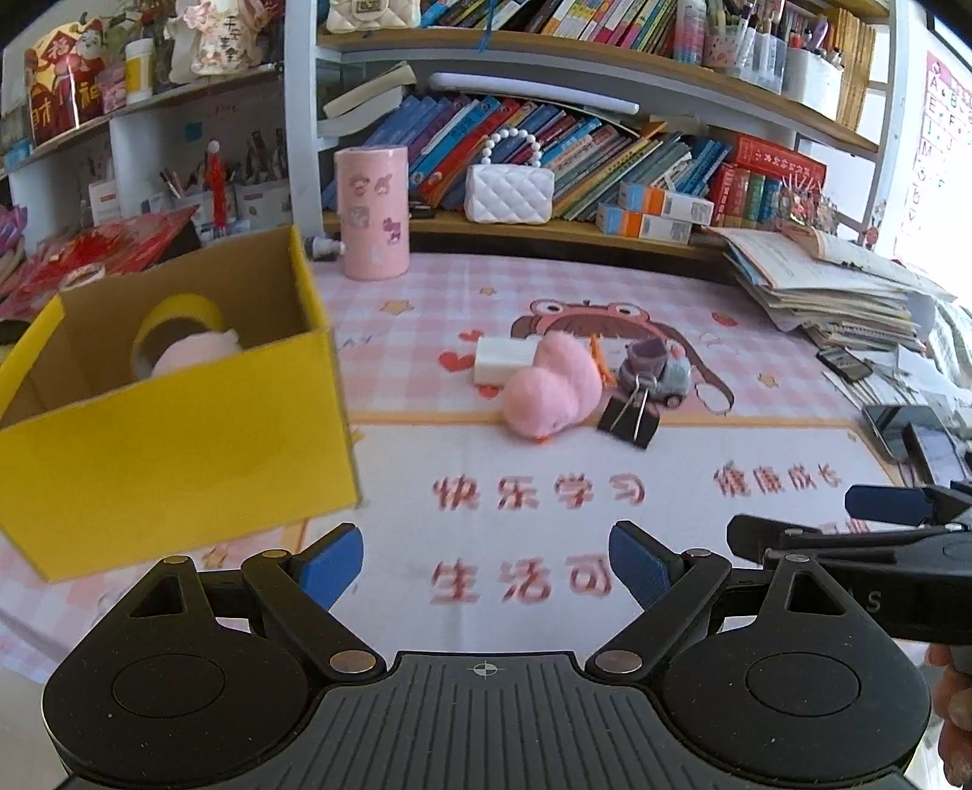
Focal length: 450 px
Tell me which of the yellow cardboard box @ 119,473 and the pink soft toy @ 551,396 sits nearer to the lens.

yellow cardboard box

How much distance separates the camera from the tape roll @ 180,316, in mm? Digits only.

283

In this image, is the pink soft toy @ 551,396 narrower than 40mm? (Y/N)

N

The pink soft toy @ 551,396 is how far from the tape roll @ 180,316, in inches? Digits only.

11.2

